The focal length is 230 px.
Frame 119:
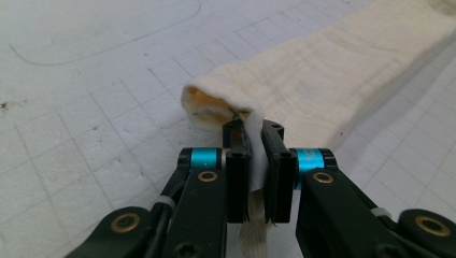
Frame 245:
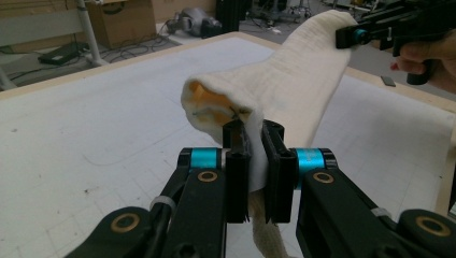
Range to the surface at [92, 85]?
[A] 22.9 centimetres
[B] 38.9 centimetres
[B]
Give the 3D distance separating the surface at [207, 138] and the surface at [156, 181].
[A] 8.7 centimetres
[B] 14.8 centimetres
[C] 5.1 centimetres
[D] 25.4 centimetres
[A]
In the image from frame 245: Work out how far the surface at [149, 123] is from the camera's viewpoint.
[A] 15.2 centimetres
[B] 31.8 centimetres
[B]
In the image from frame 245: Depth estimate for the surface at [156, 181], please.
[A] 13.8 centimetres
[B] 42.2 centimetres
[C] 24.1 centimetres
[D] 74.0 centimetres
[C]
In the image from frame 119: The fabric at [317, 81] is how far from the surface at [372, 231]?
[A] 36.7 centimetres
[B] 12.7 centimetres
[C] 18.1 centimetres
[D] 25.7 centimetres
[B]
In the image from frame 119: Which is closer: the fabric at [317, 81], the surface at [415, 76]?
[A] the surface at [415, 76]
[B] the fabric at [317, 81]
[B]
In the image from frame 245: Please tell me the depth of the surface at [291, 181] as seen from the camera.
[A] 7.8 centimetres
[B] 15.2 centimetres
[A]
